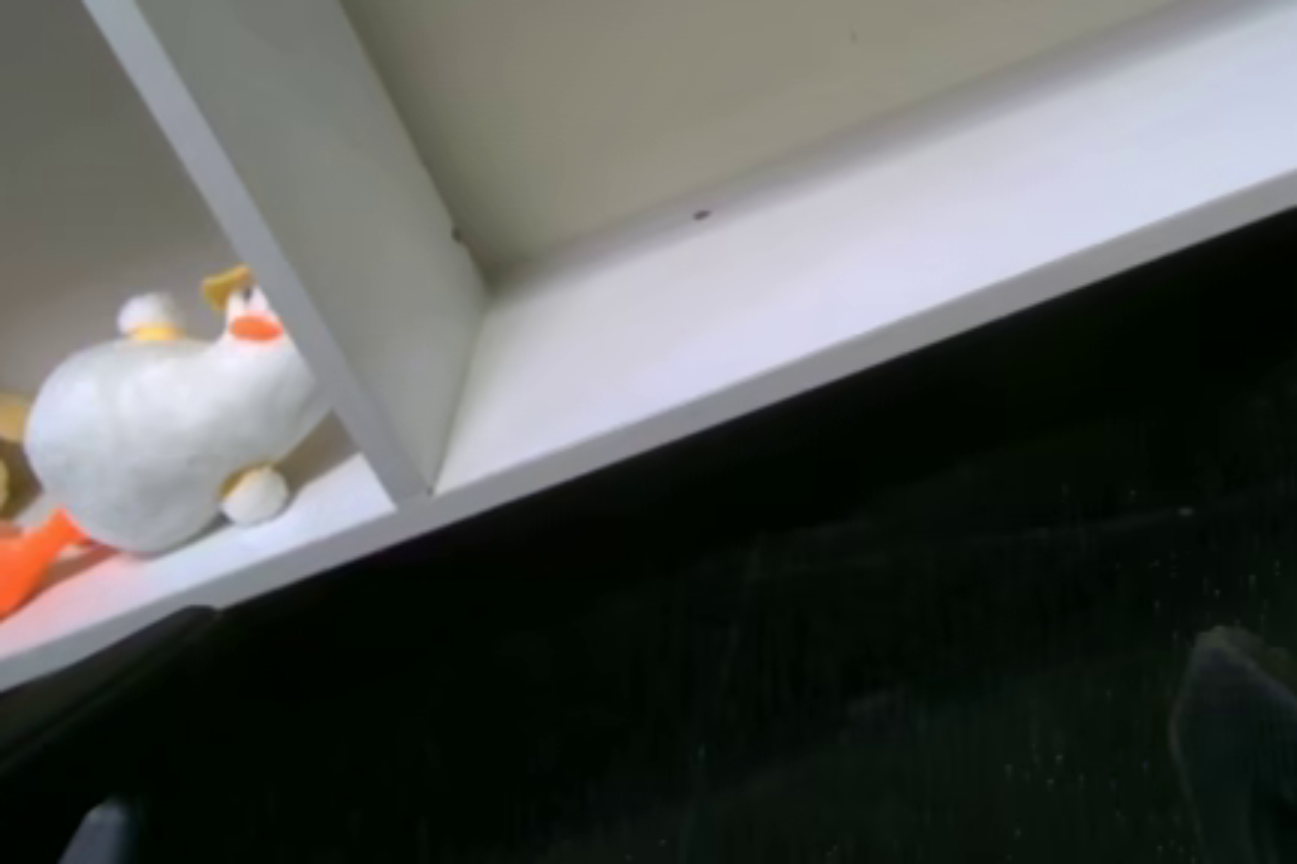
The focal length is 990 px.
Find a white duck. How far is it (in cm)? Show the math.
Location: (170, 413)
Opposite edges: (77, 353), (153, 552)
Apparent size = √((153 − 77)² + (552 − 353)²) = 213 px
Physical size ≈ 7.7 cm
Distance = focal length × physical size ÷ apparent size = 990 × 7.7 ÷ 213 = 35.8 cm
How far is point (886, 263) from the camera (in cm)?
34.4
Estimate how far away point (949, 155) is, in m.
0.408
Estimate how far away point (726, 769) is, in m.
0.301
